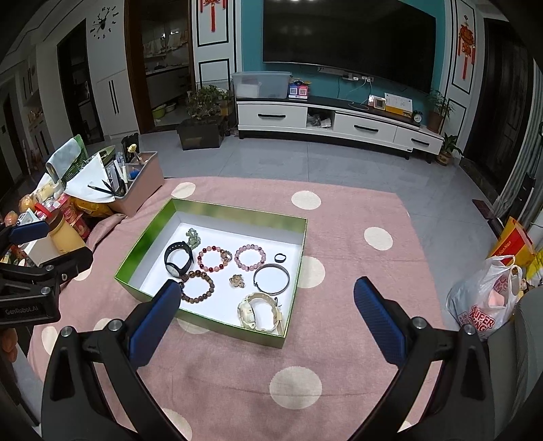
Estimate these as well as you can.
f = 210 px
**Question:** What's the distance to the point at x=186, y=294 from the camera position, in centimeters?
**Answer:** Roughly 32.0 centimeters from the viewpoint.

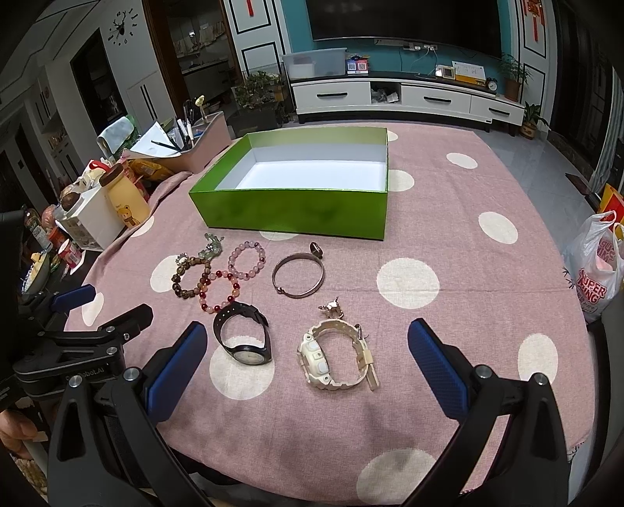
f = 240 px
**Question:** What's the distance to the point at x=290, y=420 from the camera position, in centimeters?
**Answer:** Roughly 17.5 centimeters from the viewpoint.

